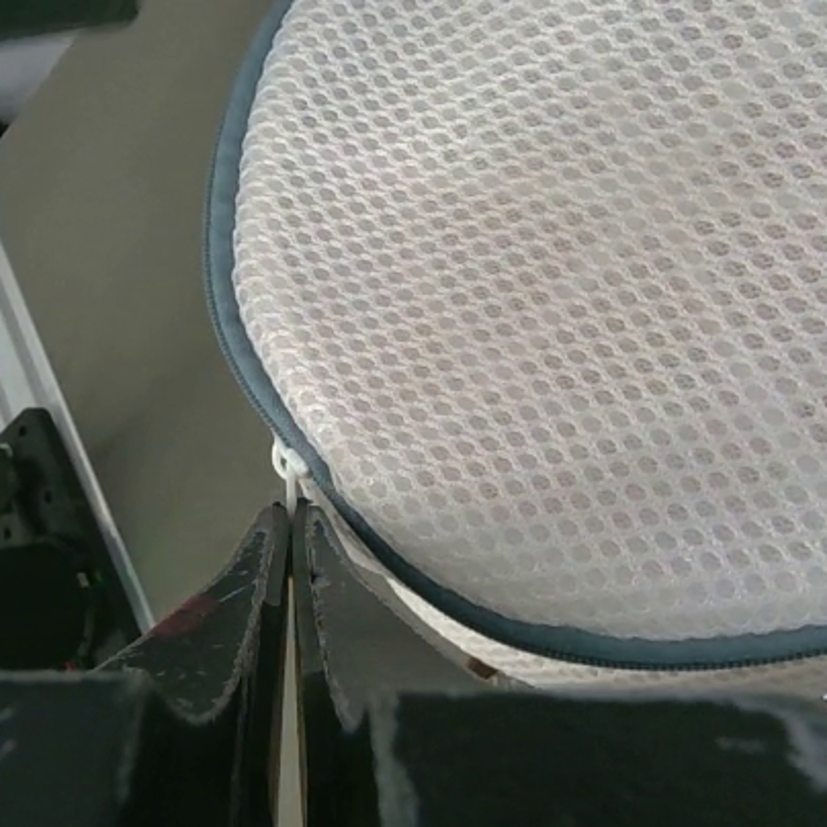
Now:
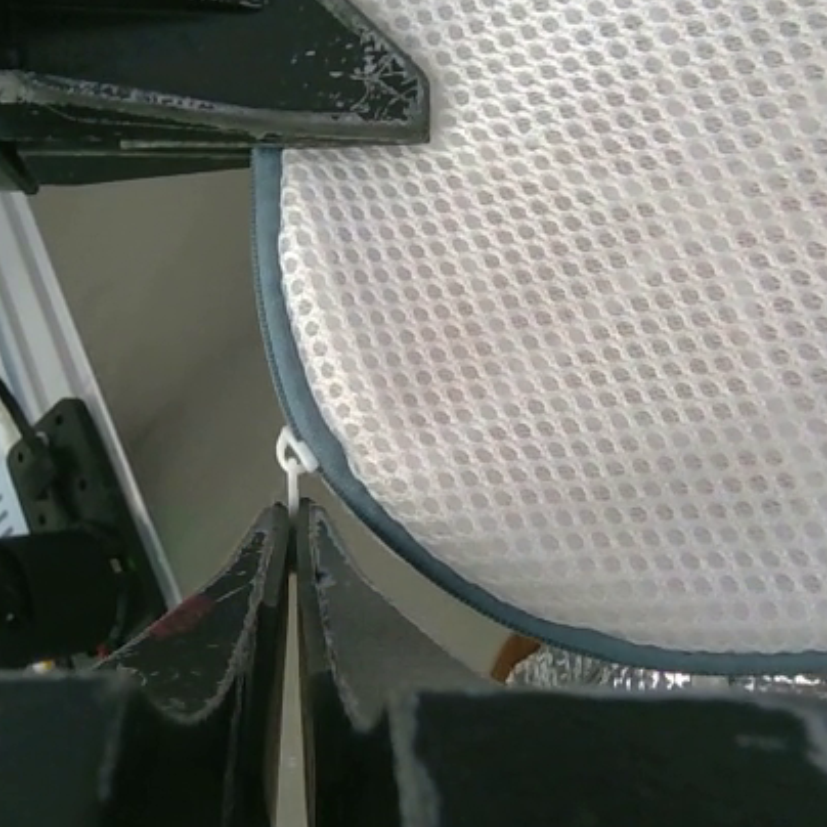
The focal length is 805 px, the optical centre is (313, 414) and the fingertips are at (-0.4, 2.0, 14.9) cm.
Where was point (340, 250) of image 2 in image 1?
[288, 275]
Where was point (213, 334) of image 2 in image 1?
[181, 343]
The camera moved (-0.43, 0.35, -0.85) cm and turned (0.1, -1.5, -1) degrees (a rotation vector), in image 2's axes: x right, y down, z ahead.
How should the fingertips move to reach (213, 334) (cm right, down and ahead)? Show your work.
Match in image 1: (181, 343)
Lens distortion: small
With the camera's turn undone = (181, 343) rotated by (-0.1, 1.5, 1) degrees = (204, 343)
Disparity in x = 204 − 213 = -9 px, too small to triangulate
Depth ≈ 38.5 cm
Right of the camera = (x − centre x) × depth / focal length = (213 − 313) × 38.5 / 805 = -4.8 cm
Down from the camera = (y − centre y) × depth / focal length = (334 − 414) × 38.5 / 805 = -3.8 cm
From the fingertips = (right, down, depth) − fingertips = (-4.8, -3.8, 38.5) − (-0.4, 2.0, 14.9) = (-4.4, -5.8, 23.6) cm
Between the fingers? no
